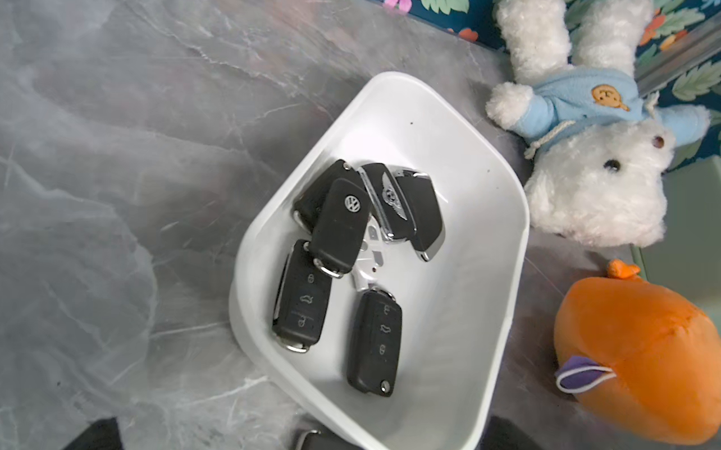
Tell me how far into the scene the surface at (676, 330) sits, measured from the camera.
I'd estimate 30.4 cm.
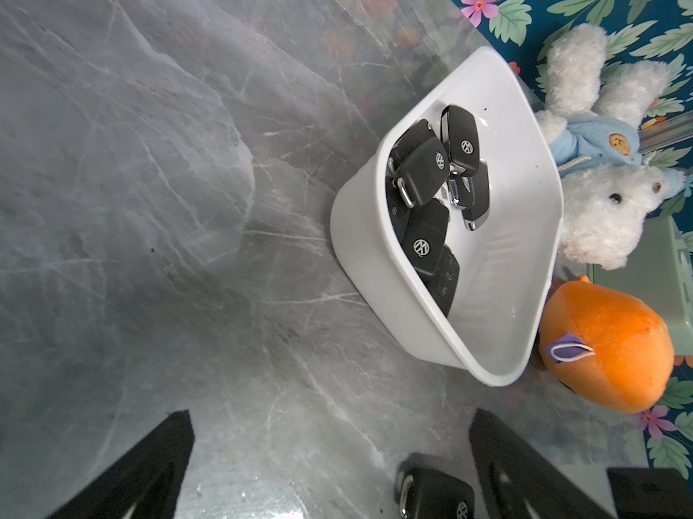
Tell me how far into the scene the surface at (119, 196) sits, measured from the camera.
I'd estimate 13.2 cm.
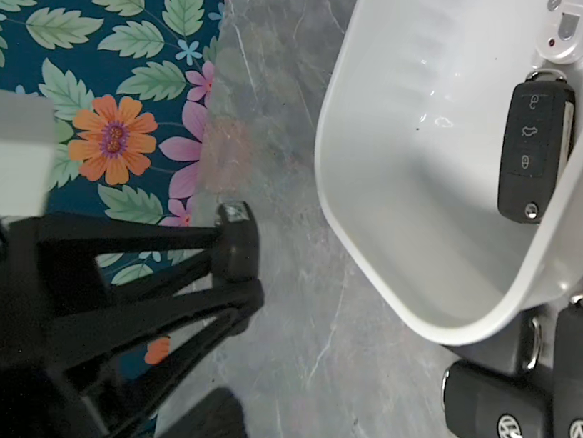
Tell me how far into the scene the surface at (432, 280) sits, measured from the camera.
I'd estimate 20.6 cm.
